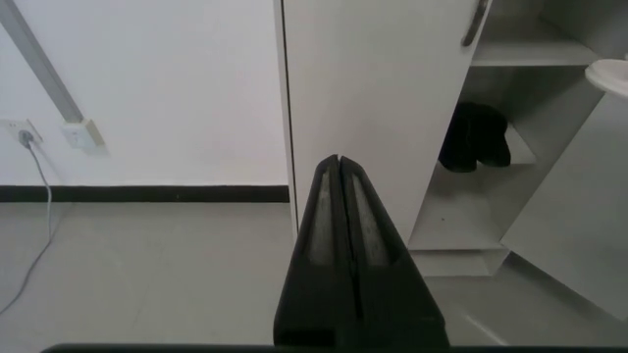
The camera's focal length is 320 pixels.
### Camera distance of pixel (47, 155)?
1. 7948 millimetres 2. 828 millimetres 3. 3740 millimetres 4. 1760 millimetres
2.

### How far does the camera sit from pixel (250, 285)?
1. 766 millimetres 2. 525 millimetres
1.

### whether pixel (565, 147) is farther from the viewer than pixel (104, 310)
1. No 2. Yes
1.

